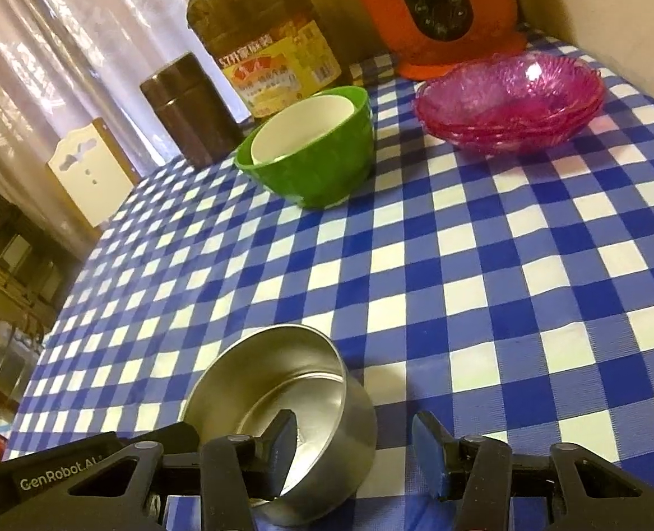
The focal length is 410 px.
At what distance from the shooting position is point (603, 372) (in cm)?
17.9

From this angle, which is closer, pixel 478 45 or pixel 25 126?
pixel 478 45

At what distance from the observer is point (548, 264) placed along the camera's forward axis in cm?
24.5

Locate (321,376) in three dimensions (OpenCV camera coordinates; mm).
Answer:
(-3, 59, 221)

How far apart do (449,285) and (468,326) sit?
0.039 meters

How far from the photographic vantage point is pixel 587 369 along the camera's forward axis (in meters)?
0.185

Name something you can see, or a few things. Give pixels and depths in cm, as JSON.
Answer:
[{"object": "green bowl", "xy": [318, 168], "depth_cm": 37.3}, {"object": "white bowl", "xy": [304, 125], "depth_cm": 44.9}]

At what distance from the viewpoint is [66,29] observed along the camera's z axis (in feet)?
4.237

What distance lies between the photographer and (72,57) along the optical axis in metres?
1.372

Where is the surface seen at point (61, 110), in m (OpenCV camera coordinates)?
(-1.200, -0.743, 1.540)

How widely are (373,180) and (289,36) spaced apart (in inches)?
10.88

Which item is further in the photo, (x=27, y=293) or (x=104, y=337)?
(x=27, y=293)

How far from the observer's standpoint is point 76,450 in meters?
0.122

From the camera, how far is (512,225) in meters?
0.285

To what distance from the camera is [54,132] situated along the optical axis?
1.606 m

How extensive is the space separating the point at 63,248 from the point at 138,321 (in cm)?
215.1

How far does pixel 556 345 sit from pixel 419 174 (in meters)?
0.226
